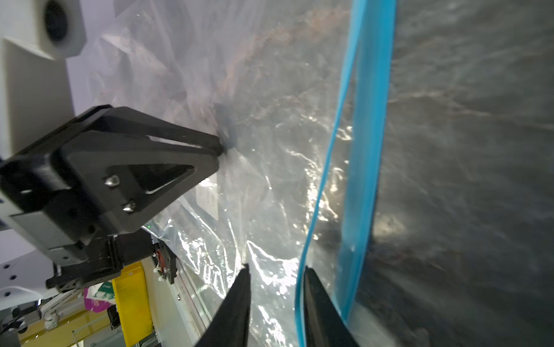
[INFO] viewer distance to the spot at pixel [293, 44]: 9.6cm
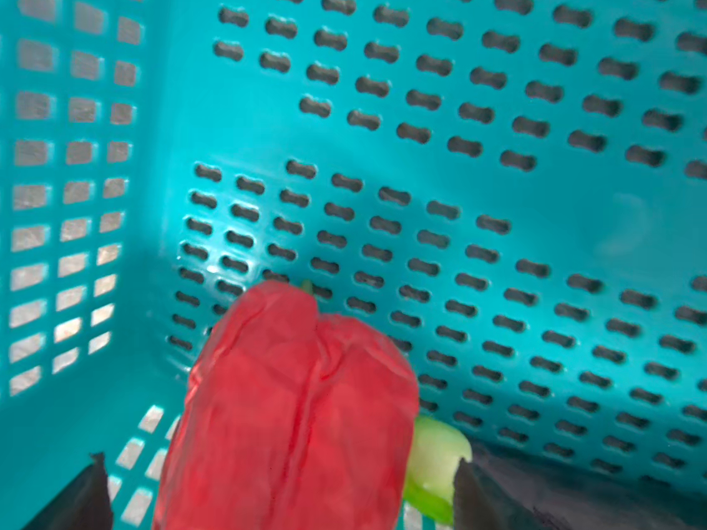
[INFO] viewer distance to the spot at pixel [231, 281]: 14.6cm
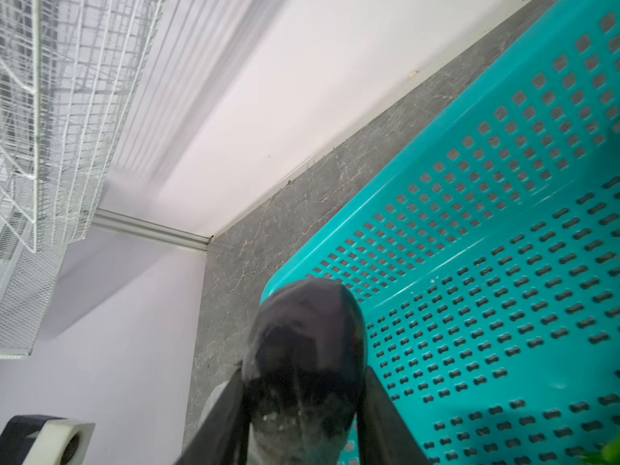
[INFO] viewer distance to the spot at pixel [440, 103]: 29.9cm
